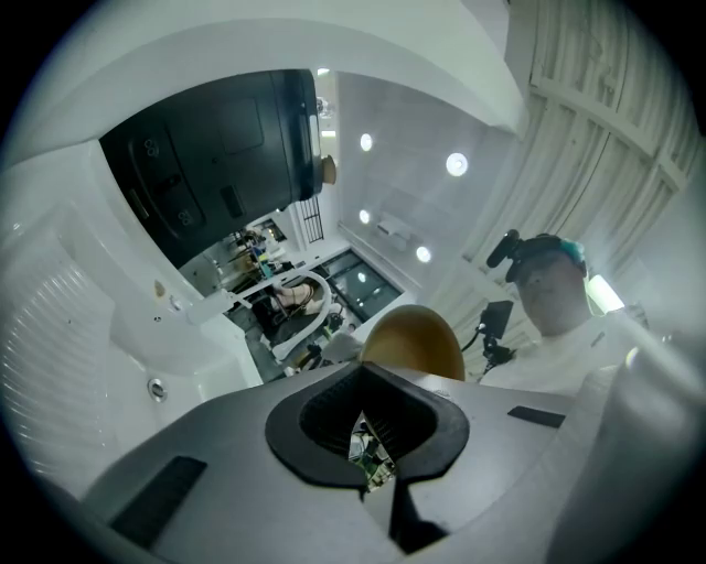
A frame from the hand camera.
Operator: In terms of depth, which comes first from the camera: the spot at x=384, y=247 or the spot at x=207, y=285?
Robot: spot at x=207, y=285
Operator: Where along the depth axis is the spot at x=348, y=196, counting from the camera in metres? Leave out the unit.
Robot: 5.93
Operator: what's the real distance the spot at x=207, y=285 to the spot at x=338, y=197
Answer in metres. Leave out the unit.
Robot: 5.77
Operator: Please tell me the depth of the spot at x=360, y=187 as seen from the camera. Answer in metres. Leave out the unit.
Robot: 5.19
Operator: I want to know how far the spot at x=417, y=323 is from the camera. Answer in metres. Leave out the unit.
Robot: 0.15
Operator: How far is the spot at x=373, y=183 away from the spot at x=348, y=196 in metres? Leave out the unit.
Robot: 1.55
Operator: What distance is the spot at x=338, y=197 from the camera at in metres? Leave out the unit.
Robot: 6.18
